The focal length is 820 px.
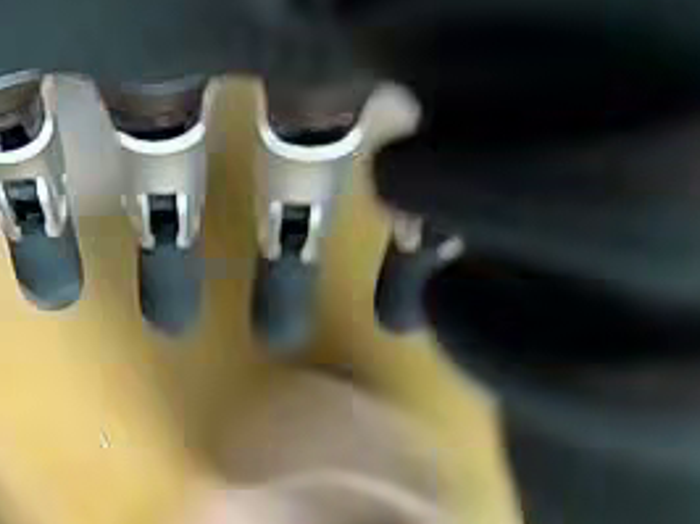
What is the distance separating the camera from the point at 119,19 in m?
0.088

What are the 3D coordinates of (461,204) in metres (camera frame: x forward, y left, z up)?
(0.062, -0.008, 0.004)

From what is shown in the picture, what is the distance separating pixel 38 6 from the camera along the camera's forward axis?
0.089m

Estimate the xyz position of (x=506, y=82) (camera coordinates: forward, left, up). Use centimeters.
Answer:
(6.1, -1.0, 1.1)

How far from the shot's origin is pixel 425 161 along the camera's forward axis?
0.068m

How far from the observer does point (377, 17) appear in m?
0.068

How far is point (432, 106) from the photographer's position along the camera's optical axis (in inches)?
2.88

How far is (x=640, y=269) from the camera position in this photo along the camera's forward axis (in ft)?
0.159

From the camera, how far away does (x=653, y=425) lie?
4.8 centimetres

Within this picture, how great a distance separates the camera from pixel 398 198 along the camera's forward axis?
0.073 metres

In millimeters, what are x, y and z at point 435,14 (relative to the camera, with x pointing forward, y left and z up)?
(64, -6, 17)

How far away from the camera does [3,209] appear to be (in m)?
0.168
